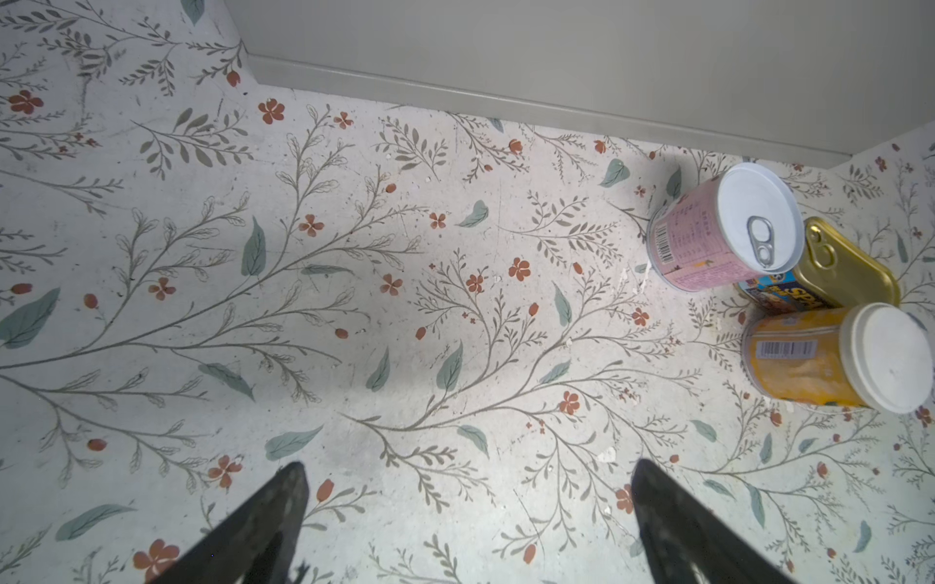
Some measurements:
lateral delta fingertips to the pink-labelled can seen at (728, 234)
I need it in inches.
Right: 6.8 inches.
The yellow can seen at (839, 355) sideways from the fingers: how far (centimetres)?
Right: 24.3 centimetres.
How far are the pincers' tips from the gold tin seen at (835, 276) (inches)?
About 12.8 inches.
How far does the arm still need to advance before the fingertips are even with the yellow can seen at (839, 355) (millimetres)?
About 109 millimetres.
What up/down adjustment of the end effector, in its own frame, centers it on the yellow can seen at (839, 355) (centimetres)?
Down: 4.2 centimetres.
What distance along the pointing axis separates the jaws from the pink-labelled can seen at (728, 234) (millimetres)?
About 142 millimetres.
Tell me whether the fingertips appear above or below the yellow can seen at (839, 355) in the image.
Below.
